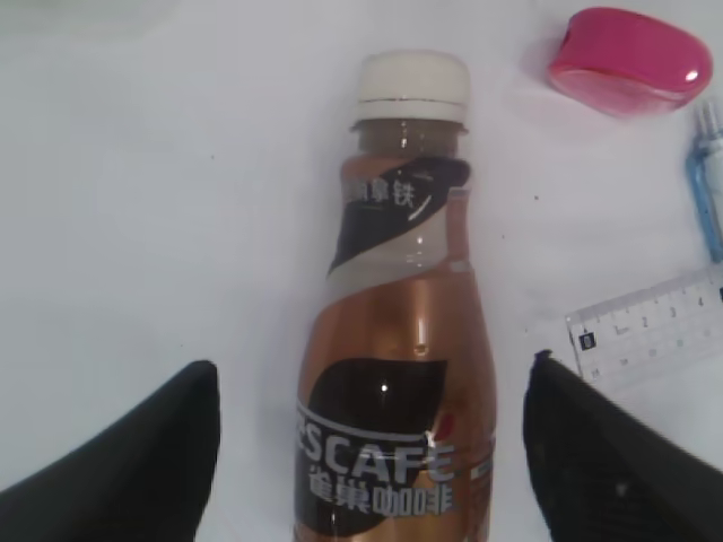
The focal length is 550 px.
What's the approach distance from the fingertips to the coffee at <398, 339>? 0.8 inches
